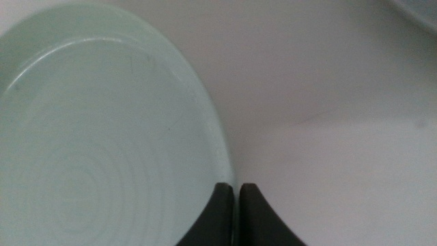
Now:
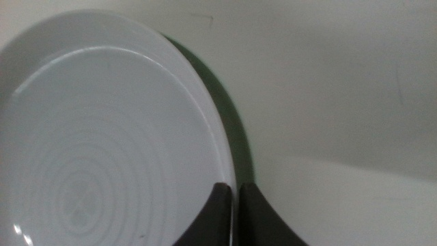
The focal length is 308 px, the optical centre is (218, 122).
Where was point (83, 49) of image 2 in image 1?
out of view
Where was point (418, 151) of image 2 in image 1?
hidden
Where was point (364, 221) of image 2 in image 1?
out of view
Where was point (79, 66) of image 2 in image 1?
out of view
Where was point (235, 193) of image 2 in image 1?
moved
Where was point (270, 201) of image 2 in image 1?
on the gripper
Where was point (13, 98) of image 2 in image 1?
out of view
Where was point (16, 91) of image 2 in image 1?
out of view
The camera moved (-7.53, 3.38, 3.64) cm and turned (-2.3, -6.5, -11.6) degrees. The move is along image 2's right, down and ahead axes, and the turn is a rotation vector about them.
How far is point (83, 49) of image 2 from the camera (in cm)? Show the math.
In image 1: out of view, so can't triangulate
Depth ~ 17.9 cm
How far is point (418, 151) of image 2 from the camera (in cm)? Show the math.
In image 1: hidden, so can't triangulate
Depth ~ 15.0 cm
